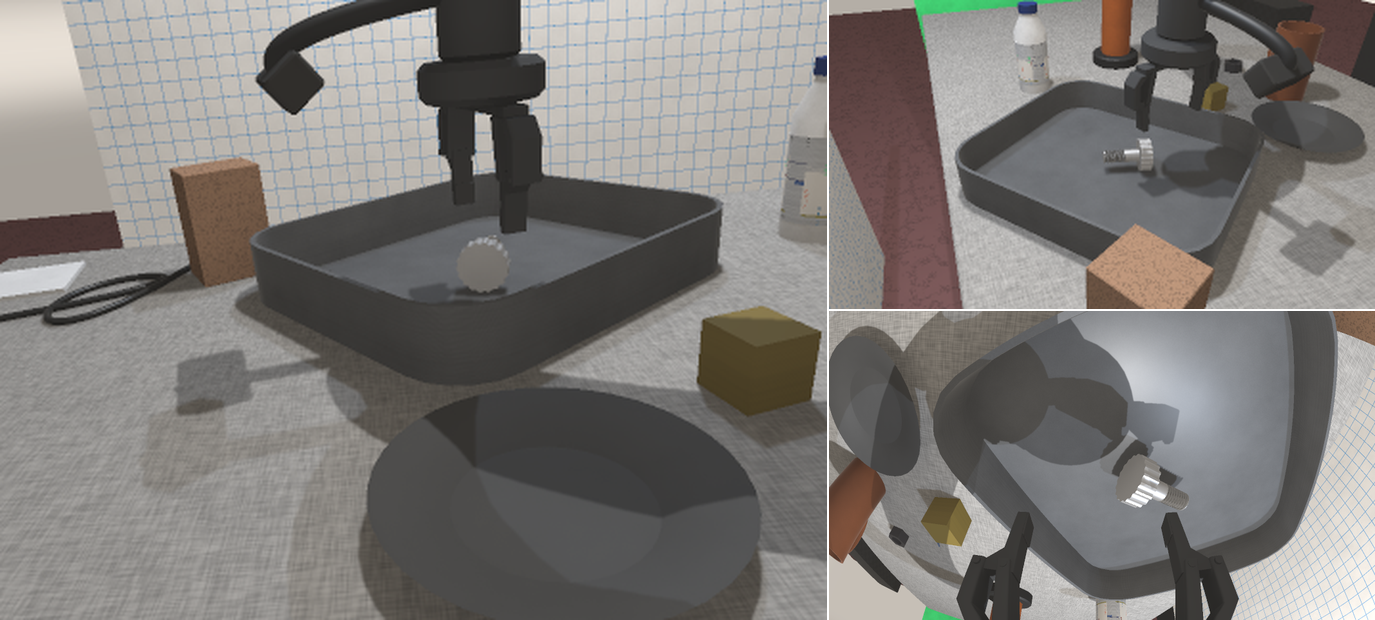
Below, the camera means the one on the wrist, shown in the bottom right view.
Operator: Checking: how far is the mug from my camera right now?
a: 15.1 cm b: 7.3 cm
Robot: a
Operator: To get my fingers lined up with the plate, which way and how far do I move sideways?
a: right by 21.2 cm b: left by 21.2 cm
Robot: b
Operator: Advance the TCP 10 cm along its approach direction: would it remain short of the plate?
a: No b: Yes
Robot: a
